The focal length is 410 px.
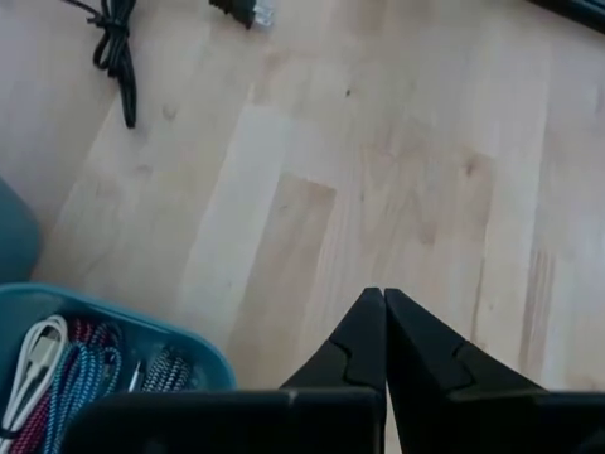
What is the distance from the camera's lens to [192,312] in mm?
301

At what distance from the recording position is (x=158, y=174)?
32.3 centimetres

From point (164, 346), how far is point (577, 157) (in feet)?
1.364

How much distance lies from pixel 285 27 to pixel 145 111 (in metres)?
0.146

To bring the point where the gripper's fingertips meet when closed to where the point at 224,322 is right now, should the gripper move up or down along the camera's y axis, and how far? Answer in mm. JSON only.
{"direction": "down", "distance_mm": 49}

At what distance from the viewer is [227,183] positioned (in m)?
0.328

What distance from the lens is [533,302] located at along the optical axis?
341 millimetres

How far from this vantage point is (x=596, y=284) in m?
0.355

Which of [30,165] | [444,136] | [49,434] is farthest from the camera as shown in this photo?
[444,136]

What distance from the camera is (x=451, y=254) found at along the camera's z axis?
0.341 m

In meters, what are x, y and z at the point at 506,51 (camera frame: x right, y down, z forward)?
(0.214, -0.185, 0.410)

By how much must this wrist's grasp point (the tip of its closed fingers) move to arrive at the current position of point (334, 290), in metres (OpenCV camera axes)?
(0.005, 0.030, 0.212)

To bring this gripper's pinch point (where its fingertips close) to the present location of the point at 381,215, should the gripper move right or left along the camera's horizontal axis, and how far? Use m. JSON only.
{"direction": "right", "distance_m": 0.046}

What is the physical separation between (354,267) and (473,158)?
0.158m

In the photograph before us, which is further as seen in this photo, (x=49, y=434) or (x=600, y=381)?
(x=600, y=381)

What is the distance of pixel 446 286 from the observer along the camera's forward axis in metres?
0.333

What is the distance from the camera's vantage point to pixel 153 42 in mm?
350

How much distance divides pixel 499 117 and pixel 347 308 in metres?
0.243

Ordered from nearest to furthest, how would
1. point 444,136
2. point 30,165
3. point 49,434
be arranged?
point 49,434 < point 30,165 < point 444,136

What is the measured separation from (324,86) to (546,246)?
251 millimetres

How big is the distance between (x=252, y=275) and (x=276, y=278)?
18 mm

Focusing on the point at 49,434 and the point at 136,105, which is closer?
the point at 49,434

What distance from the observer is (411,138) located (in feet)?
1.194

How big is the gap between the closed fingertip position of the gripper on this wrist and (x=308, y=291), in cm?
21.1

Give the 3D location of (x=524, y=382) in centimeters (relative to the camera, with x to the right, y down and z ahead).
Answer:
(3.3, 2.3, 5.8)

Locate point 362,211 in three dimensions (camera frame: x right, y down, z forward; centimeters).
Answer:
(5.1, -1.3, 33.9)
